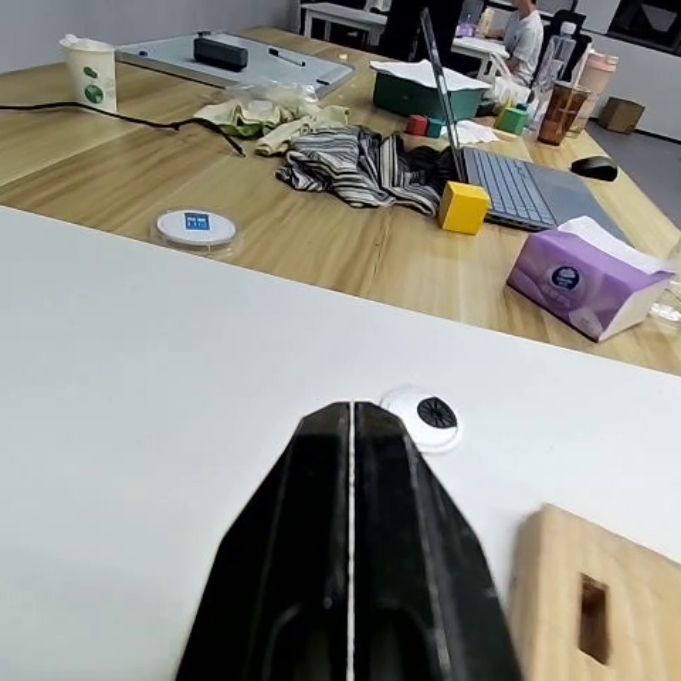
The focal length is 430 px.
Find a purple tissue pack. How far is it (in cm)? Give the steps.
Location: (585, 275)
Edges: (526, 239), (647, 313)
Size in pixels = √((647 - 526)² + (313 - 239)²) = 142 px
Actual size ≈ 13.7 cm
Distance from the camera = focal length · actual size / size in pixels = 430 · 13.7 / 142 = 41.5 cm
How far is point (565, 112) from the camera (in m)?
0.90
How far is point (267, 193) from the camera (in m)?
0.50
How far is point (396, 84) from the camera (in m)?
0.83
